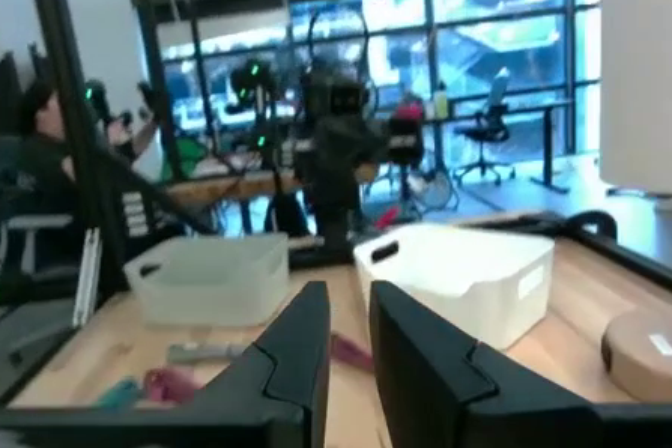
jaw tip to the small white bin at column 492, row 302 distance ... 387 millimeters
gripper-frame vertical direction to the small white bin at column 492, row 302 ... down
